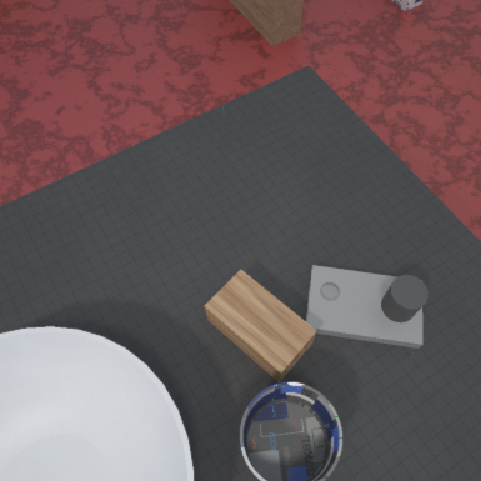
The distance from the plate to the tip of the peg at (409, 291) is 0.026 meters.
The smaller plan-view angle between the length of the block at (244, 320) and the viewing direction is 44°.
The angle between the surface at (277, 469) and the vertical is 90°.
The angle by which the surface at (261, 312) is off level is 0°.
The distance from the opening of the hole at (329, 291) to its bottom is 0.004 meters.
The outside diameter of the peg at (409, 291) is 0.024 meters.
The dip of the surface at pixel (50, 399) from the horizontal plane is 33°.
